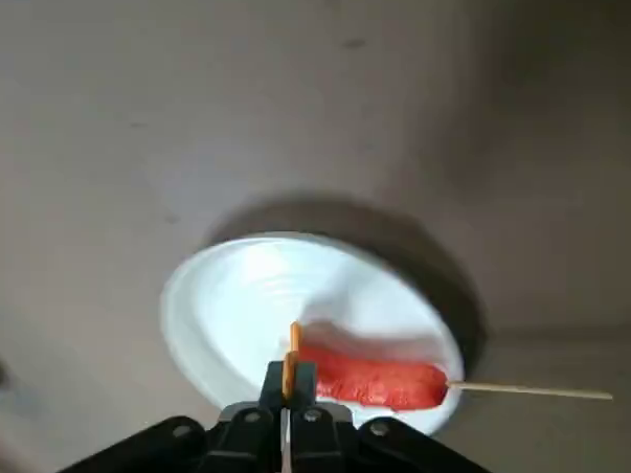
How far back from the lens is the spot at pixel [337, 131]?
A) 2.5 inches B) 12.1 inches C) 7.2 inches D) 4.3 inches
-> C) 7.2 inches
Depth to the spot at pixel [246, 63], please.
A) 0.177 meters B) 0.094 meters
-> A) 0.177 meters
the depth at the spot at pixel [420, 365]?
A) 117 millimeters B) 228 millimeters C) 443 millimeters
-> B) 228 millimeters
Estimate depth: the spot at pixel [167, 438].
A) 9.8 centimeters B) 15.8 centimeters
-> A) 9.8 centimeters
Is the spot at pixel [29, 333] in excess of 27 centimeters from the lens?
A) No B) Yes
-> B) Yes
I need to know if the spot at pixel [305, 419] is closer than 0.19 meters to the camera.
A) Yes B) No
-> A) Yes
